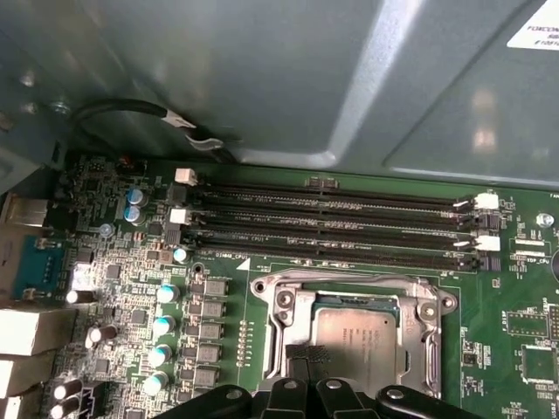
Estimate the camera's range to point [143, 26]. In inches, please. Approx. 3.8 inches
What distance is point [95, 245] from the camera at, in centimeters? Approx. 17.7 centimeters
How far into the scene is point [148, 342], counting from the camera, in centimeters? Approx. 16.8 centimeters
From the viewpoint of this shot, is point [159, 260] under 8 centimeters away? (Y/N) N
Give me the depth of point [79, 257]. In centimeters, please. Approx. 17.4 centimeters
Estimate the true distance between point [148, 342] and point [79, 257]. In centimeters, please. Approx. 5.6 centimeters
